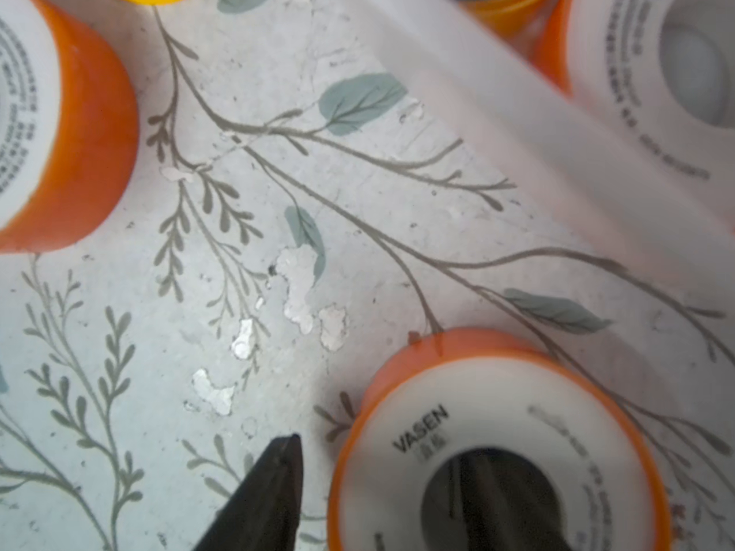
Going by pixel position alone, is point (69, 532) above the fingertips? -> no
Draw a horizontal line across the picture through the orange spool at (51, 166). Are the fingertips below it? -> yes
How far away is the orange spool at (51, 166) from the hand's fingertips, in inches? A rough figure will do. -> 4
